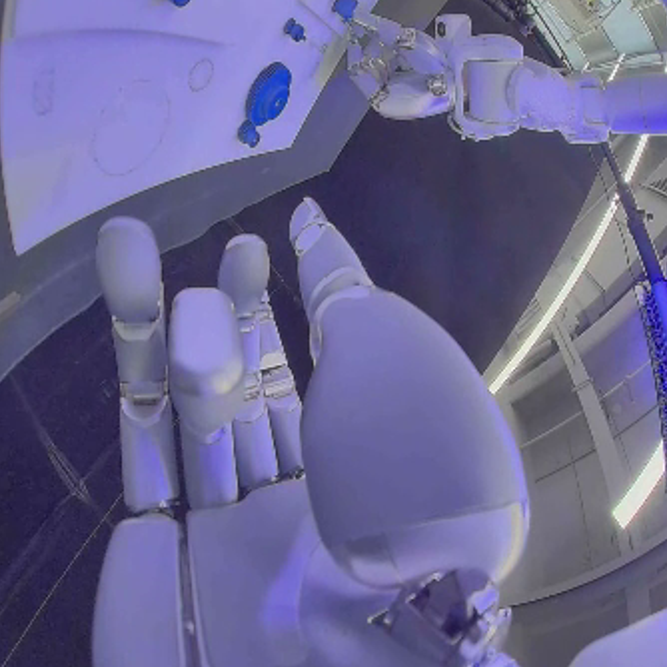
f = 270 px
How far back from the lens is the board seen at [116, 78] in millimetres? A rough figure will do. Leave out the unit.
97
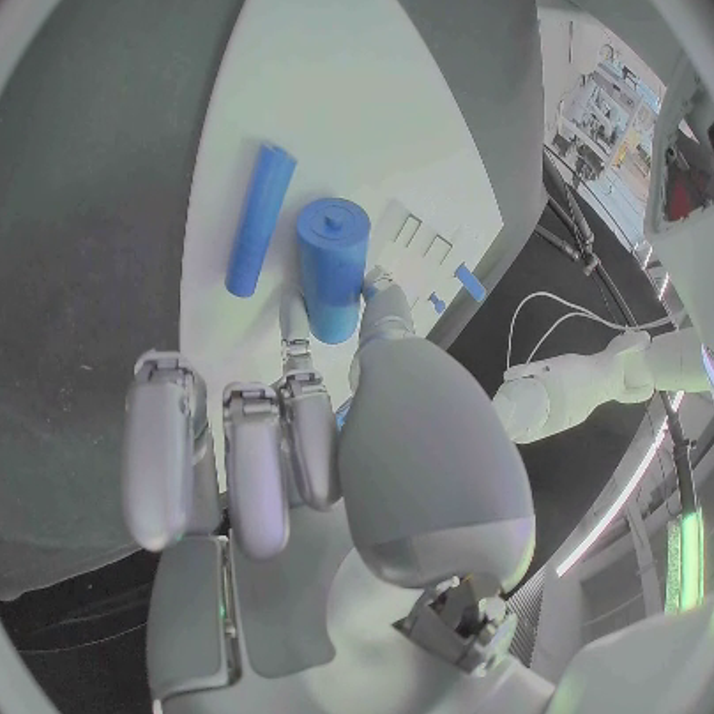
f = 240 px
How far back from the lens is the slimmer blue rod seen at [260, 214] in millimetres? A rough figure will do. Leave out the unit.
76
